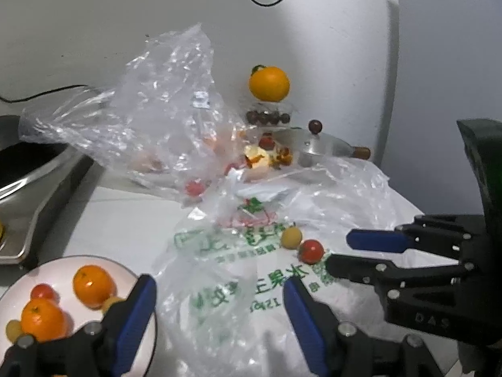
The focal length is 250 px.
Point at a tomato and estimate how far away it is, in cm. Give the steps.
Pixel: (310, 251)
Edges: (307, 264), (315, 239)
Size in the image = sqrt((315 - 307)**2 + (264 - 239)**2) = 26 px
Real size ~ 2.9 cm
Distance = focal length * real size / size in the image = 250 * 2.9 / 26 = 27.9 cm
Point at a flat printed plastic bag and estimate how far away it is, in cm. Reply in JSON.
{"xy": [243, 292], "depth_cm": 23.5}
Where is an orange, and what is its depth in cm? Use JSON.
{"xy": [269, 83], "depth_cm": 49.2}
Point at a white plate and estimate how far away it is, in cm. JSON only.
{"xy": [68, 261], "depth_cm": 22.2}
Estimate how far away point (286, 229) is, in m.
0.289
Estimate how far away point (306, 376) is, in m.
0.156
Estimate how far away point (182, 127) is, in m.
0.348
